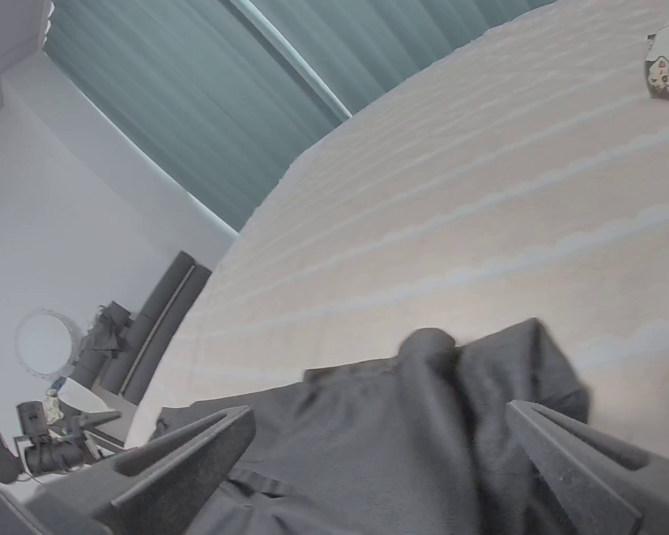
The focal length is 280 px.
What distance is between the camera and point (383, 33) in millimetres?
1068

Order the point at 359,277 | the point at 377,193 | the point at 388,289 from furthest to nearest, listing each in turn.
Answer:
the point at 377,193 > the point at 359,277 > the point at 388,289

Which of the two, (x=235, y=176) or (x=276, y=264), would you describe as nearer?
(x=276, y=264)

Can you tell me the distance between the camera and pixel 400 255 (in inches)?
10.46

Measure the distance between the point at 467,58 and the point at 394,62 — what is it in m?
0.722

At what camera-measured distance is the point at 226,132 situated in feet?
5.797

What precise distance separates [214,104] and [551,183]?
199.8cm

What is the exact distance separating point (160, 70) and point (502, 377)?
7.504 feet

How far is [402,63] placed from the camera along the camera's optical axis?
1.155m

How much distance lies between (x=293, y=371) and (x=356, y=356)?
3.39 inches

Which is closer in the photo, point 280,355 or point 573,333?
point 573,333

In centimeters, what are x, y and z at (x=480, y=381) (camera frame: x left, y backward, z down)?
(-7.4, -12.4, 6.0)

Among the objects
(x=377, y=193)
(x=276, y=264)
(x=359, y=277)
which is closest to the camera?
(x=359, y=277)

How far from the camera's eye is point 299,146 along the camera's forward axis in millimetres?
1722

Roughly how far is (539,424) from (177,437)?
0.348ft

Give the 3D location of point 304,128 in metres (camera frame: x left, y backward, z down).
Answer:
(0.199, -1.610, -0.857)

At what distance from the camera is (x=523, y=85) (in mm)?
301

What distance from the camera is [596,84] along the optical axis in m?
0.190

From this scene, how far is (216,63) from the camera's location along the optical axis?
1.380m

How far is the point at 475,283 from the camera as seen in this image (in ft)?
0.589

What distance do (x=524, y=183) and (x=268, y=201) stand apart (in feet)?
3.315

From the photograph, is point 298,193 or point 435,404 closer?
point 435,404

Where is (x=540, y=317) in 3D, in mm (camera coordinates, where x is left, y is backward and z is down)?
(-117, -130, 29)
